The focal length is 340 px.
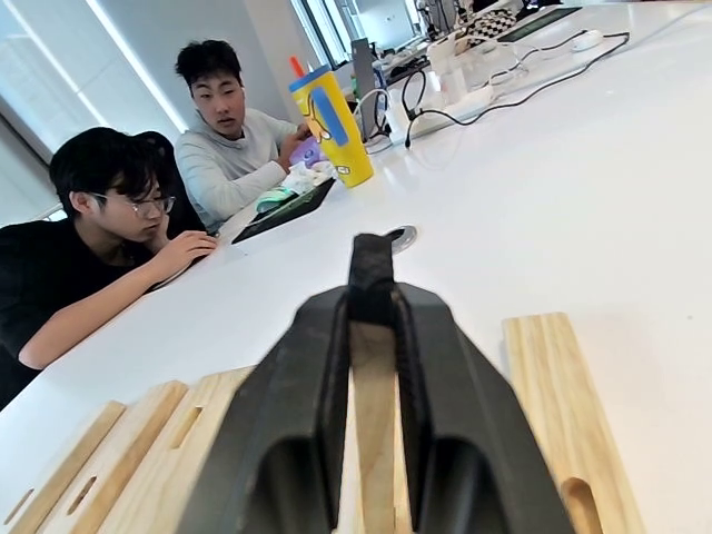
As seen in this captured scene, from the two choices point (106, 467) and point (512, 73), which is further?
point (512, 73)

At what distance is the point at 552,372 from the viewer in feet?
0.561

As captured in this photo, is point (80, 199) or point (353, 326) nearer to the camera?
point (353, 326)

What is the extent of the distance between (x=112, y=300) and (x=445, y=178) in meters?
0.707

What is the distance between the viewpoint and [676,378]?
15.6 cm

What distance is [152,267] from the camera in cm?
74.7

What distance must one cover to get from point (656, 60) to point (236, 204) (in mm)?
998

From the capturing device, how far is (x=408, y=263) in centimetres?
35.0

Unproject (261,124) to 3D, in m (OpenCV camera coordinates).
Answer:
(-0.412, -0.647, 1.384)

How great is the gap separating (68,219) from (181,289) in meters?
0.440

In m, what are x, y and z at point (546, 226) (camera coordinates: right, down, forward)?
(0.158, -0.048, 0.291)

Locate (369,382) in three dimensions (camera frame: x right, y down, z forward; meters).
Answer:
(0.002, 0.029, 0.096)

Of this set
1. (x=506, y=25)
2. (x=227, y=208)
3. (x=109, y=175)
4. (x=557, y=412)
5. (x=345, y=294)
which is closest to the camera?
(x=345, y=294)

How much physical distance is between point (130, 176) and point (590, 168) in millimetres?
885

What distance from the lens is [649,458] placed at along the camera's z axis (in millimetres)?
139

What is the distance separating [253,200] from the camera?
3.528ft

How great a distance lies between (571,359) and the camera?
0.560 ft

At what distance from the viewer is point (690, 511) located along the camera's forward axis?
0.393 ft

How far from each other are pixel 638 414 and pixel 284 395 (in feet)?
0.561

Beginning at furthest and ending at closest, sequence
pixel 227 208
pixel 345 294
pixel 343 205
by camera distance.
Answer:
pixel 227 208, pixel 343 205, pixel 345 294

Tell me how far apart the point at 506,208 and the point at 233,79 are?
3.622 feet

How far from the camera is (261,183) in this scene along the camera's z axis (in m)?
1.081
